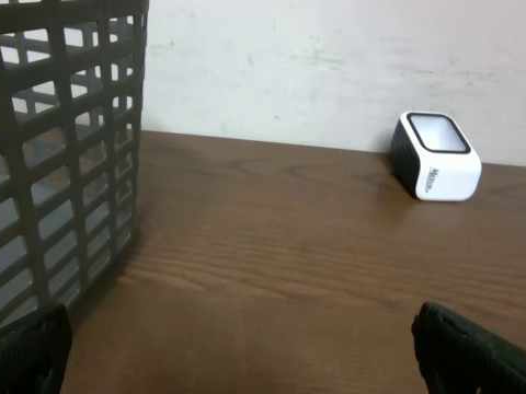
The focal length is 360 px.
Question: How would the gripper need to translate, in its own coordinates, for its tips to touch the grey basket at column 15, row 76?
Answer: left: 3.7 inches, up: 2.1 inches and forward: 3.4 inches

